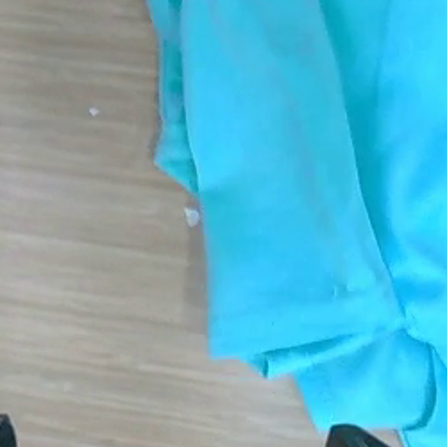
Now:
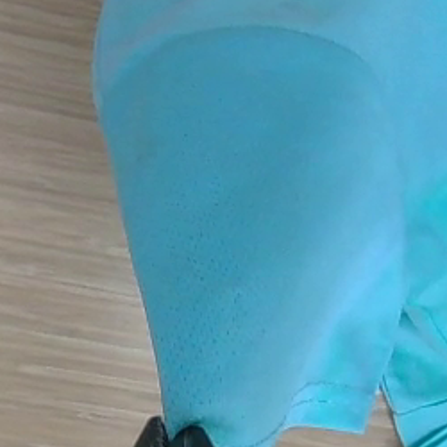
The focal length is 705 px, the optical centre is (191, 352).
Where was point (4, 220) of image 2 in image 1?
[39, 341]
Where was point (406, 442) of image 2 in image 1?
out of view
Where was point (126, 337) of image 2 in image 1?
out of view
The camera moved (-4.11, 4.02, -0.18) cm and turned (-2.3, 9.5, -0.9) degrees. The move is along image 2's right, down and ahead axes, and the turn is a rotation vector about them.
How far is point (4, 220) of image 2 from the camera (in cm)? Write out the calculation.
Match in image 1: (39, 341)
Lens distortion: small
Without the rotation = (39, 341) rotated by (2.3, -9.5, 0.9) degrees = (-89, 308)
Parallax in x = -89 - 4 = -93 px
Pixels from centre = -89 - 191 = -280 px
Depth = (focal length * move right - pixels from centre * move ahead) / parallax = (705 * (-4.11) - (-280) * (-0.18)) / (-93) = (-2897.55 - 50.4) / (-93) = -2947.95 / (-93) = 31.7 cm
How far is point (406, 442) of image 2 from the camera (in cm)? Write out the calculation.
Match in image 1: out of view, so can't triangulate
Depth ~ 37.1 cm
